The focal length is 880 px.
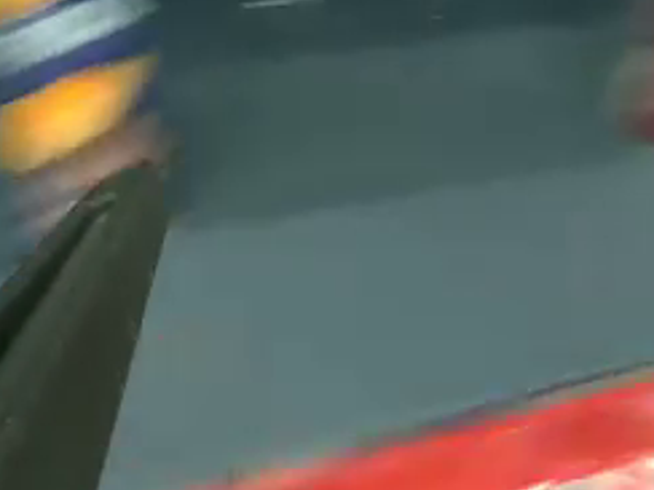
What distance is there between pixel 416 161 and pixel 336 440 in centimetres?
18.2

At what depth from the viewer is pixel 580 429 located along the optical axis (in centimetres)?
36.0

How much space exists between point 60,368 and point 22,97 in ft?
0.980

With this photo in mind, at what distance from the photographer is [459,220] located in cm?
44.1

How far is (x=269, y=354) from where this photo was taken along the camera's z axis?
0.381m

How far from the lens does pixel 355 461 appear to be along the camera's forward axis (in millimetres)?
342

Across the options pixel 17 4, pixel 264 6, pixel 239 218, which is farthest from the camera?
pixel 264 6

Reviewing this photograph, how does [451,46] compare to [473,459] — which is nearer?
[473,459]

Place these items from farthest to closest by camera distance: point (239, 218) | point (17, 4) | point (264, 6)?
1. point (264, 6)
2. point (239, 218)
3. point (17, 4)

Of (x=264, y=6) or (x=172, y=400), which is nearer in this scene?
(x=172, y=400)

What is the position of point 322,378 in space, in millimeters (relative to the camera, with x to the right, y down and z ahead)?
(0, 56, 371)

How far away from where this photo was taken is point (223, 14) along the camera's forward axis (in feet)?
1.726

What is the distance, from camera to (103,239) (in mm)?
111

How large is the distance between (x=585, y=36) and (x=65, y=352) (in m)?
0.537

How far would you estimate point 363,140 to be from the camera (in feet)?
1.601

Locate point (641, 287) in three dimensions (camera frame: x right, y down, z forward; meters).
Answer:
(0.152, 0.021, 0.407)

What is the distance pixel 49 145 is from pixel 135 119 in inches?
1.52

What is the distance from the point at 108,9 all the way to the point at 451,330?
0.634ft

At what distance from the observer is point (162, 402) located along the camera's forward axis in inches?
14.26

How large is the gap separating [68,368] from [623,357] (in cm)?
32.4

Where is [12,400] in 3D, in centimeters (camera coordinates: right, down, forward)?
(-2.9, 1.5, 8.7)

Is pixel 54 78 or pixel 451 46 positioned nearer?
pixel 54 78

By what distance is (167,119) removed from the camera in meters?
0.499
